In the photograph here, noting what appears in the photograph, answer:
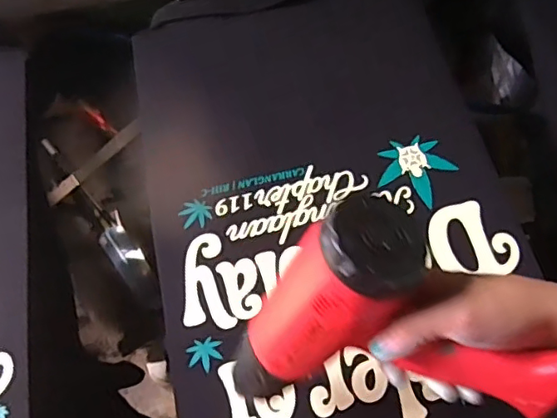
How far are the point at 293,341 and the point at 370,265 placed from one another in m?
0.093

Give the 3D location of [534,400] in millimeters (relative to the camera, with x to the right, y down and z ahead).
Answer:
(164, 123, 335)

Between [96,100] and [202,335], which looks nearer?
[202,335]

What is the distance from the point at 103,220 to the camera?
149.5 centimetres

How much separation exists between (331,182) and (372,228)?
326 millimetres

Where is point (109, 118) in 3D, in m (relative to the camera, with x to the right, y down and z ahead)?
(-0.451, -0.243, 1.531)

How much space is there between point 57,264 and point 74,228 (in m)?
0.681

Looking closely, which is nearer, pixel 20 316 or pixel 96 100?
pixel 20 316

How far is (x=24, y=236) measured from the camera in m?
0.660

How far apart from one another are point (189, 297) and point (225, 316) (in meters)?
0.046

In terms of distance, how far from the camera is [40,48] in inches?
56.57

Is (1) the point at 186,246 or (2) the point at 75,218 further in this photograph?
(2) the point at 75,218

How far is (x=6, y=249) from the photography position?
0.651 metres

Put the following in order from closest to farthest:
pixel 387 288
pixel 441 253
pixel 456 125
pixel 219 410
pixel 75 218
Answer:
pixel 387 288, pixel 219 410, pixel 441 253, pixel 456 125, pixel 75 218

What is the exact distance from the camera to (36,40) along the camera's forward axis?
142.5 centimetres

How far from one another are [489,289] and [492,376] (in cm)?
6.2

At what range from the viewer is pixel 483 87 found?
4.840 ft

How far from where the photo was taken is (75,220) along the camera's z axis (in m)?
1.383

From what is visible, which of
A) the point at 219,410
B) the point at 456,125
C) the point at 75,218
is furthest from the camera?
the point at 75,218

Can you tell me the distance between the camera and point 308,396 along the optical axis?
21.18 inches

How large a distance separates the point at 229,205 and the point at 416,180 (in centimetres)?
22.3

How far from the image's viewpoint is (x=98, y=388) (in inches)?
28.21

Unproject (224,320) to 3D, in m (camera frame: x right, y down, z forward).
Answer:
(-0.055, 0.117, 0.579)
